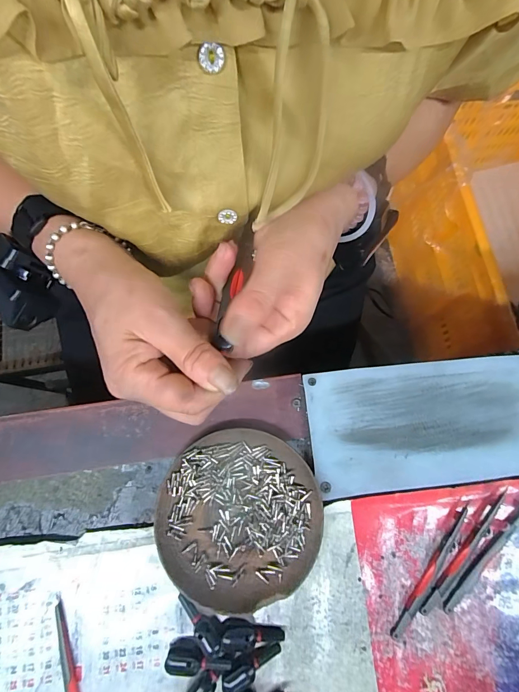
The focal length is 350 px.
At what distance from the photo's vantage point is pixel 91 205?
20.3 cm

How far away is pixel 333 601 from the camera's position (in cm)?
25.1

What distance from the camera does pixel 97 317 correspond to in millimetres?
196

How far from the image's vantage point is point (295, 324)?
0.742 ft

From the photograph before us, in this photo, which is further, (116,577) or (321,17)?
(116,577)

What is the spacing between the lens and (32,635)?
241 millimetres

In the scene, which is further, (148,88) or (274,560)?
(274,560)

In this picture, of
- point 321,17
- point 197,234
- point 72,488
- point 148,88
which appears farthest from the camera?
point 72,488

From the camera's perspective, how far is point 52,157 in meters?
0.18

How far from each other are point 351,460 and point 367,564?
74 mm

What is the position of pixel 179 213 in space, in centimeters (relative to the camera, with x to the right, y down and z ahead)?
(-5.0, -8.3, 22.1)

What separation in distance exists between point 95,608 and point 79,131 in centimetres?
29.8

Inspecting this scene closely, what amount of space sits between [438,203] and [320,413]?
0.49m

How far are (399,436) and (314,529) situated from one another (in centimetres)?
9.4

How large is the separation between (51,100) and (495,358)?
1.118 feet

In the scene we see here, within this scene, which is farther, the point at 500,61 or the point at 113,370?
the point at 500,61

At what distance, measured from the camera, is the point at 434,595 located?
25.4 centimetres

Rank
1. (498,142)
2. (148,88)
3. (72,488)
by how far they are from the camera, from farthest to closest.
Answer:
(498,142) → (72,488) → (148,88)

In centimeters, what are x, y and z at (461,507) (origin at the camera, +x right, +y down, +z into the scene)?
(15.3, 12.2, 26.7)

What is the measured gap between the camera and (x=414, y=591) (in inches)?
10.02

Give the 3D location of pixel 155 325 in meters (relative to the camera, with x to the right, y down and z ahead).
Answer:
(-0.058, -0.011, 0.196)

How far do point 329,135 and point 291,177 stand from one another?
30mm

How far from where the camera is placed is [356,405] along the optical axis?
276 millimetres
